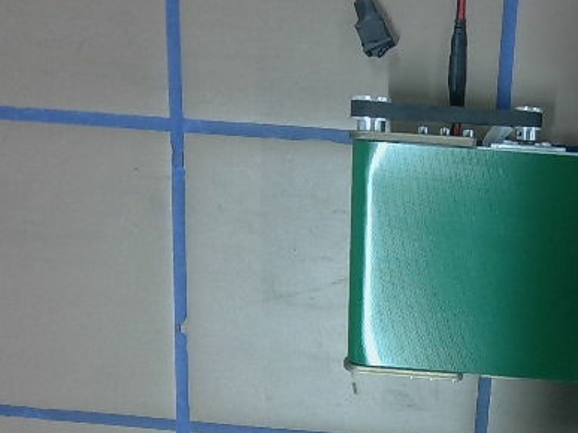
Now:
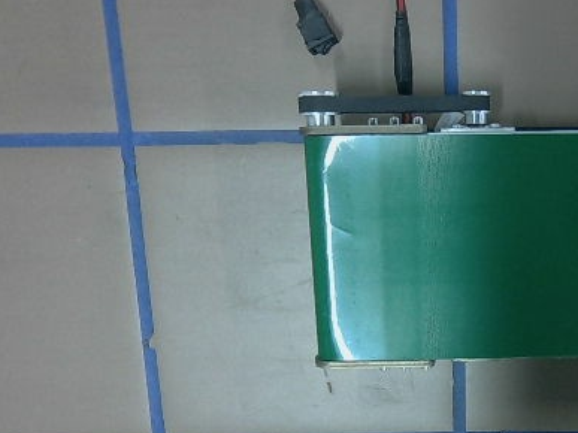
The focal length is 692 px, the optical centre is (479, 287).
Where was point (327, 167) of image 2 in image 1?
[373, 172]
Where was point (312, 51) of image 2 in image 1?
[368, 53]
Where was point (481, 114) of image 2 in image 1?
[532, 130]
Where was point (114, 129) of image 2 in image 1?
[165, 114]
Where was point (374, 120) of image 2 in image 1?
[424, 129]
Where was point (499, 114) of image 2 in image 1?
[550, 132]
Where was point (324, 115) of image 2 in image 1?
[375, 121]
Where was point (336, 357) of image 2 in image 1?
[365, 361]
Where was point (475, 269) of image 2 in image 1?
[511, 287]
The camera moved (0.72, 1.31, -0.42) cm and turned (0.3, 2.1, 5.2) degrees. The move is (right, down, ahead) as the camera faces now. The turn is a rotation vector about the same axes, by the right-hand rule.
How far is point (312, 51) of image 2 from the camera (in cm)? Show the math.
Same point in image 1: (368, 53)
Lens distortion: small
With the camera's turn undone = (368, 53) rotated by (-0.3, -2.1, -5.2) degrees = (321, 68)
Disparity in y = 68 - 51 = 17 px
Pixels from centre = 68 - 287 = -219 px
Depth = (focal length * move down - pixels from centre * move ahead) / disparity = (692 * 1.31 - (-219) * (-0.42)) / 17 = (906.52 - 91.98) / 17 = 814.54 / 17 = 47.9 cm
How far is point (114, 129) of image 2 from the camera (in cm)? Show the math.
Same point in image 1: (165, 114)
Lens distortion: small
With the camera's turn undone = (165, 114) rotated by (-0.3, -2.1, -5.2) degrees = (120, 146)
Disparity in y = 146 - 129 = 17 px
Pixels from centre = 146 - 287 = -141 px
Depth = (focal length * move down - pixels from centre * move ahead) / disparity = (692 * 1.31 - (-141) * (-0.42)) / 17 = (906.52 - 59.22) / 17 = 847.3 / 17 = 49.8 cm
